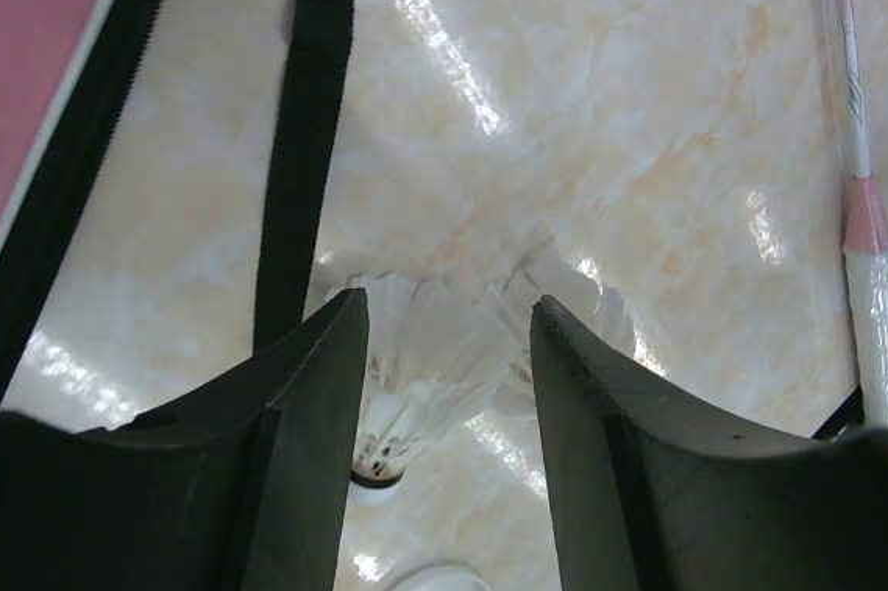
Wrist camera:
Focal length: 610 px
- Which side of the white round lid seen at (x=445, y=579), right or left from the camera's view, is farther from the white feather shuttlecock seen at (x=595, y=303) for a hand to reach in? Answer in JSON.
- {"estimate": "left"}
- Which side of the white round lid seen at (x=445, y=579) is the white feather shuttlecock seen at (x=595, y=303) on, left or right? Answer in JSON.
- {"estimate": "right"}
